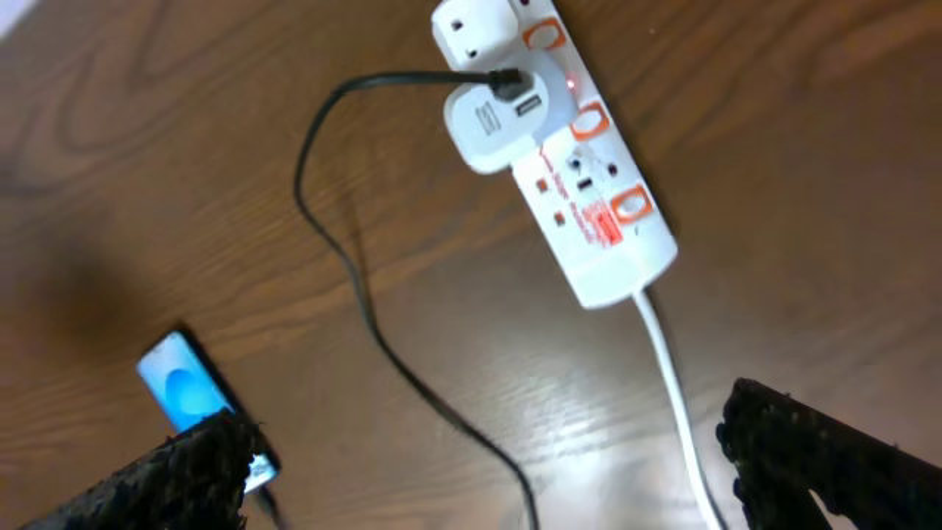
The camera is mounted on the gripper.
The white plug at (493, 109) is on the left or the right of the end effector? Right for the white plug at (493, 109).
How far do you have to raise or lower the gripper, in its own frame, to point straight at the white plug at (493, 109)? Go 1.6 in up.
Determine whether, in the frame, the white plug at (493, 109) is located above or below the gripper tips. The white plug at (493, 109) appears above the gripper tips in the frame.
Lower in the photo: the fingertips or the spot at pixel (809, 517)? In the photo, the spot at pixel (809, 517) appears lower than the fingertips.
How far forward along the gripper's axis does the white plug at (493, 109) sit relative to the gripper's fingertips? 7.5 in along the approach axis.
